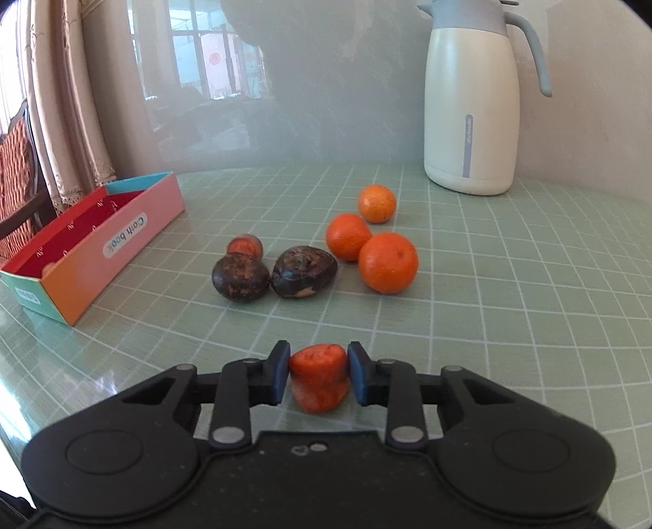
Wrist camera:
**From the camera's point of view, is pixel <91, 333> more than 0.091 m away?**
Yes.

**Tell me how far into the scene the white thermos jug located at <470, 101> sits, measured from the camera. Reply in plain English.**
The depth is 0.273 m.

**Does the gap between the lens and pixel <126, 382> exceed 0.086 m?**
Yes.

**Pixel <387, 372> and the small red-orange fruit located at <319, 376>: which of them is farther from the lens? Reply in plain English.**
The small red-orange fruit located at <319, 376>.

